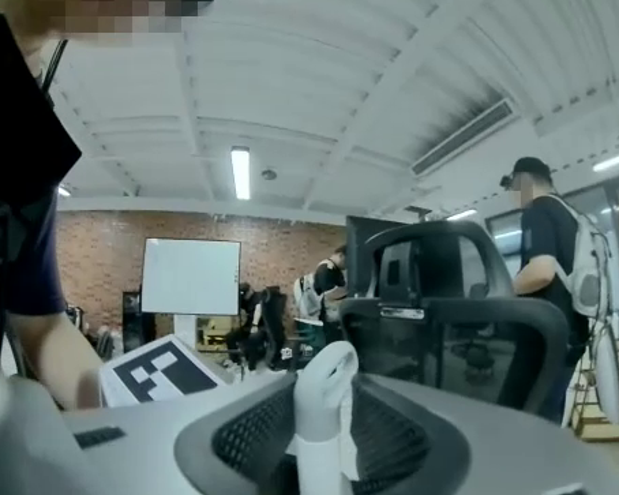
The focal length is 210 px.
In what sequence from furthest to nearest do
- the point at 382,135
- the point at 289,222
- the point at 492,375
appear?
the point at 289,222
the point at 382,135
the point at 492,375

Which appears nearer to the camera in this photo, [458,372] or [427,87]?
[458,372]

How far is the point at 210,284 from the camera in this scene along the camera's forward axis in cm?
234.1

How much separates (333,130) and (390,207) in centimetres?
193.9

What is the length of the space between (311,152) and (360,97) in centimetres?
104.0

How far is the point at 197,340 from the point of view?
9.105ft

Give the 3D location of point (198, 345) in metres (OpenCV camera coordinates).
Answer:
(-1.722, 1.464, 2.752)

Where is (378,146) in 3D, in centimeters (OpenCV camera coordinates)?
(88.3, -134.1, 249.8)

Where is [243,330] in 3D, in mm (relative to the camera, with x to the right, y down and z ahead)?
(-938, 1147, 2682)

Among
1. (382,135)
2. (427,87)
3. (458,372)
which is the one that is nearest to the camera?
(458,372)

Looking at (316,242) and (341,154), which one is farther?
(316,242)

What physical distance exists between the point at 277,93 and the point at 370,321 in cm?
221.4

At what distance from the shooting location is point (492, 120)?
1.381m

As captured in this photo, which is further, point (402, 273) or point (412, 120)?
point (412, 120)

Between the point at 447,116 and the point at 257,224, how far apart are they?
3313mm

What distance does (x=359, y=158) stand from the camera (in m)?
2.724

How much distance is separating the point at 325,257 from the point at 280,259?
34.08 inches

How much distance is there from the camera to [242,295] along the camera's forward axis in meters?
2.732

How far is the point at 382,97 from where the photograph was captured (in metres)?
1.565

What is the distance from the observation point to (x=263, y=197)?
382.2 cm

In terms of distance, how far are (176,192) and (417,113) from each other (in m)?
3.860

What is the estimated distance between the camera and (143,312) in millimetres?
2079

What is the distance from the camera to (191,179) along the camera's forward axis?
3.123 metres
